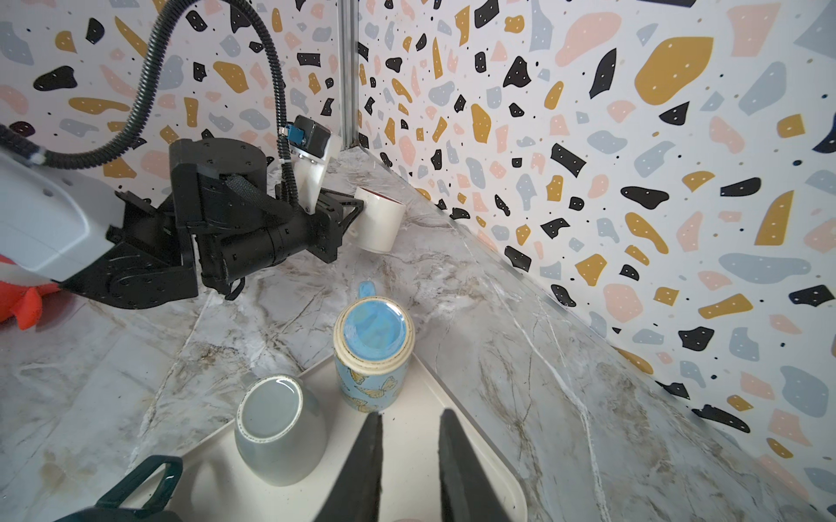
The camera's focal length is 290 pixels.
**Question:** Would the tray at (219, 492) need to move right to be level horizontally with the gripper, the gripper staying put? Return a boolean.
**Answer:** True

**Question:** To withdraw sideways from the mug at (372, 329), should the gripper move to the left or to the right?
**Answer:** Right

**Question:** To put the tray at (219, 492) at the mug, which way in the frame must it move? Answer with up or down.
**Answer:** Up

